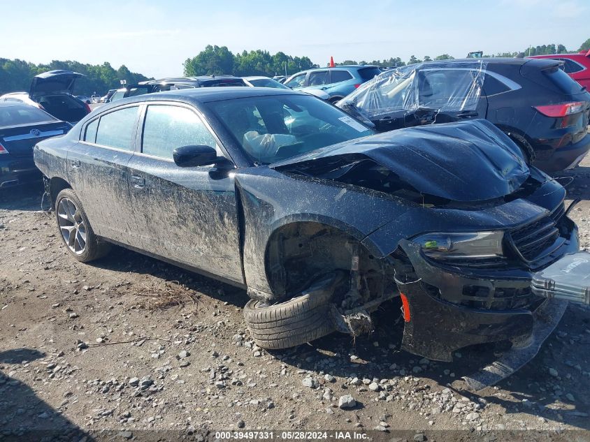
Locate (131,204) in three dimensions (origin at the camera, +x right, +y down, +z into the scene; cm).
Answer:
(-139, -14, 425)

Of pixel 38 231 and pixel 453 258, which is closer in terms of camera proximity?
pixel 453 258

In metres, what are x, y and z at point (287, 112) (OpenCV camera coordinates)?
(-0.06, -0.91, 4.19)

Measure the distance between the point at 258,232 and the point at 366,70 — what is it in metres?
12.5

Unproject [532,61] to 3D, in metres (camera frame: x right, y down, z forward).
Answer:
(3.05, -2.06, 6.41)

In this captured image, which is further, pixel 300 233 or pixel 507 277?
pixel 300 233

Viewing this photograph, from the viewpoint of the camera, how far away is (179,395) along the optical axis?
303 centimetres

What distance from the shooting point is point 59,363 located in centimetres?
349

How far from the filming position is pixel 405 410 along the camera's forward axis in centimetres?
271

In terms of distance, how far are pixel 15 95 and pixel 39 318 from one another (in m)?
9.53

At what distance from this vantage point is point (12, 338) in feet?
12.8

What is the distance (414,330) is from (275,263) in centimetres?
103

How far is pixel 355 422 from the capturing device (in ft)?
8.73

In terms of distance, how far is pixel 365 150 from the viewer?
3.06m

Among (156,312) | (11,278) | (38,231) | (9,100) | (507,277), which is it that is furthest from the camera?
(9,100)

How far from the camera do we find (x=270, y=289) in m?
3.32

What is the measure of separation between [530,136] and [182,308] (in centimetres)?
458

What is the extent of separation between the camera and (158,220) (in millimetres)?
4028

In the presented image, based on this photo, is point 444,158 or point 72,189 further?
point 72,189

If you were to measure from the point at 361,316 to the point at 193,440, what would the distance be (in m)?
1.14

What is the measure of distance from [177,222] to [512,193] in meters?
2.40

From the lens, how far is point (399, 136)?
3.37 metres

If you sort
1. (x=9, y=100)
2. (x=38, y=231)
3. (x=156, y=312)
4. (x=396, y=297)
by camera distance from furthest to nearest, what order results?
(x=9, y=100) > (x=38, y=231) > (x=156, y=312) > (x=396, y=297)
